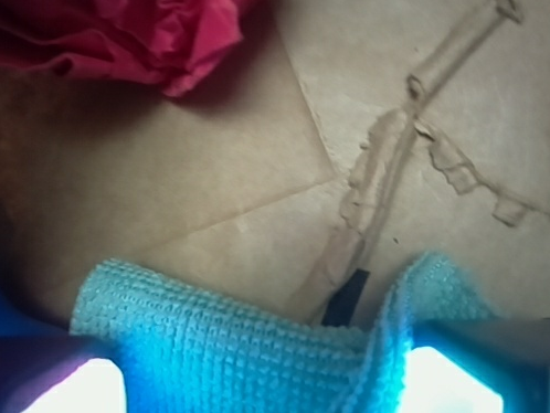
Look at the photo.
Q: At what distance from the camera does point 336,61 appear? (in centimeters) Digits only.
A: 9.3
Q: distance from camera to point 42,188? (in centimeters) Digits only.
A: 10.3
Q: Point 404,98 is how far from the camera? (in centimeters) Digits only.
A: 9.0
